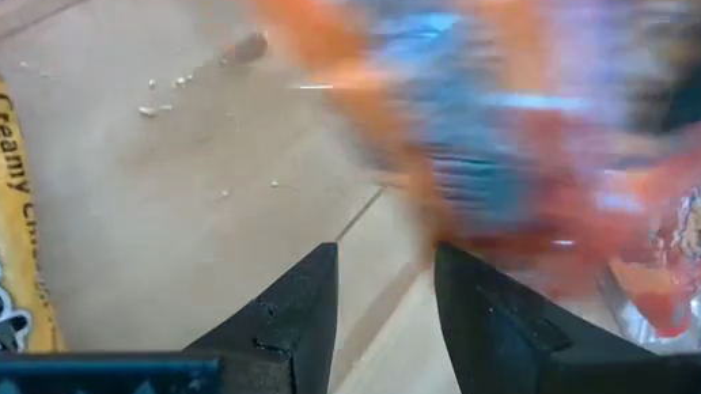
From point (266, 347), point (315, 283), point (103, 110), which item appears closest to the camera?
point (266, 347)

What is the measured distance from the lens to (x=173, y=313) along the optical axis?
147 mm

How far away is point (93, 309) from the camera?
133 mm

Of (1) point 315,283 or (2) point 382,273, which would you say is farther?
(2) point 382,273

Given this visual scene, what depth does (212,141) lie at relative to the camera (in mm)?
159

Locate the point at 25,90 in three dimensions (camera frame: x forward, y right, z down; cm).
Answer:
(12.6, -9.5, -3.1)

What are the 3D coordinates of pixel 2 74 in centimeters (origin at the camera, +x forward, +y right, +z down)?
(12.3, -10.0, -3.5)

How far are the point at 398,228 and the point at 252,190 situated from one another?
7.6 centimetres

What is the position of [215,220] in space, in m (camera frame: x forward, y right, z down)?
(0.157, -0.048, 0.008)

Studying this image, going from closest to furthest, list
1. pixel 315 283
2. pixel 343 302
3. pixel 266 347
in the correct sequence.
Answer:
pixel 266 347 → pixel 315 283 → pixel 343 302

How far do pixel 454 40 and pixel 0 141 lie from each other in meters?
0.112

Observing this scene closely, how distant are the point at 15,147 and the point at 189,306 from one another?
70mm

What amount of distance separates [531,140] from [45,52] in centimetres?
13.9

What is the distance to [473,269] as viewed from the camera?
88mm

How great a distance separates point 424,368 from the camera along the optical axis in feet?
0.693

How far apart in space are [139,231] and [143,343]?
0.116 feet

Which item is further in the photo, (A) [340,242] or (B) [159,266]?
(A) [340,242]

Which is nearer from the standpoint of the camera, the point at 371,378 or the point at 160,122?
the point at 160,122

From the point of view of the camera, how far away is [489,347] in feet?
0.244

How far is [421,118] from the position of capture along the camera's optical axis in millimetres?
91

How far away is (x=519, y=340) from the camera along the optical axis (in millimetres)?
64

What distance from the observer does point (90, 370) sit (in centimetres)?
3.6

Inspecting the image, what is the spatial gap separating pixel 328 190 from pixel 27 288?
10.9 cm
